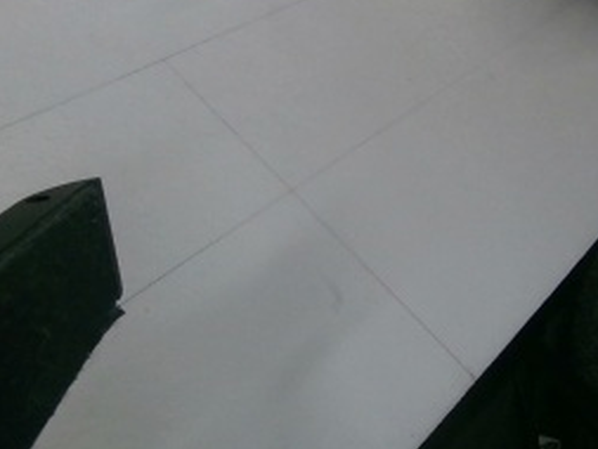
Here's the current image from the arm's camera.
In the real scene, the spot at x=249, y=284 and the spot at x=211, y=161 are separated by 6.0 cm, point to point.
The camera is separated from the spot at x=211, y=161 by 22.4 cm.
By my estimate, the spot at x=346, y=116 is 25.1 cm from the camera.
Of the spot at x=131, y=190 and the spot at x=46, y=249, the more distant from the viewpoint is the spot at x=131, y=190.
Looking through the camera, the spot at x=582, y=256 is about 23.2 cm away.
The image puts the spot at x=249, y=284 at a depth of 19.7 cm.
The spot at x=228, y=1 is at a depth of 27.9 cm.
